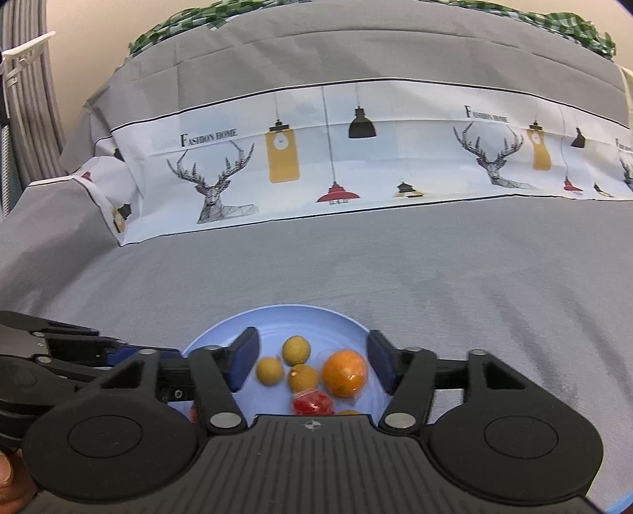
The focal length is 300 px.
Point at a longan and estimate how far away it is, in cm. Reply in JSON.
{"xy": [296, 349], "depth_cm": 25.7}
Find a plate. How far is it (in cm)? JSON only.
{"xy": [309, 316], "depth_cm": 29.0}
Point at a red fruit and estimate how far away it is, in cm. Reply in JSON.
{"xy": [313, 404], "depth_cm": 20.1}
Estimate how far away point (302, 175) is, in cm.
58.1
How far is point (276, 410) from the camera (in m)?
0.224
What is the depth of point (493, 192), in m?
0.508
